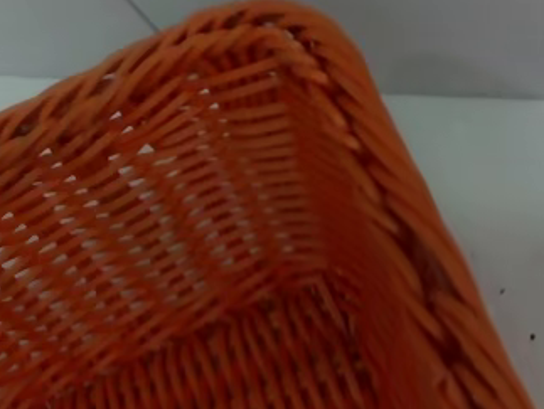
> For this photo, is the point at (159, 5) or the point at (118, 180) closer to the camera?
Pretty sure it's the point at (118, 180).
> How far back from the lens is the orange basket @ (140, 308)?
It's about 12.7 inches away.
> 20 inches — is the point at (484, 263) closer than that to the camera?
yes
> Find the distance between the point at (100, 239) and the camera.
I'd say 11.9 inches.
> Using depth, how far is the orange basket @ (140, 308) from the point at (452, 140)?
Looks like 4.4 inches.
